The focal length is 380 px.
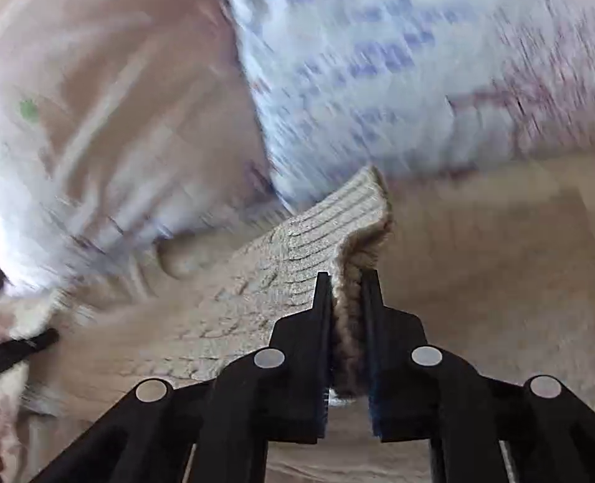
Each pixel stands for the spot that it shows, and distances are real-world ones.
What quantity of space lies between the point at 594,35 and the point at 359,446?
0.805 ft

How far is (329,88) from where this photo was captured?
0.229m

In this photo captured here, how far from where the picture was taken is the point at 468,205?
0.744ft

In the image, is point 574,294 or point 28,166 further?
point 28,166

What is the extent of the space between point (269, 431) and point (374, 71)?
0.203 m

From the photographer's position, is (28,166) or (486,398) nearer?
(486,398)

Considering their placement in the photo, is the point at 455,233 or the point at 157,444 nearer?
the point at 157,444

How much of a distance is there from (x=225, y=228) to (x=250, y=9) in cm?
18.9

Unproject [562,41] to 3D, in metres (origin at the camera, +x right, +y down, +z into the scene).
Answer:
(0.143, -0.106, 0.151)

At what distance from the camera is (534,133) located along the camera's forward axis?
19.3 cm

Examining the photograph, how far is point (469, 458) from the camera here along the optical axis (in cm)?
5.2

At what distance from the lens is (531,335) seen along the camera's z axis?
154 mm

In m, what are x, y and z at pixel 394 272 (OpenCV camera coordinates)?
(0.057, 0.019, 0.224)

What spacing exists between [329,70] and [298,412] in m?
0.208

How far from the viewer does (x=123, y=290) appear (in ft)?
1.158

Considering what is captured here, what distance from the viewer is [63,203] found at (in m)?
0.329

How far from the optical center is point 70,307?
1.256 feet

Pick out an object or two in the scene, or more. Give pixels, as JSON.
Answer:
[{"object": "ribbed sleeve cuff", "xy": [341, 218]}]
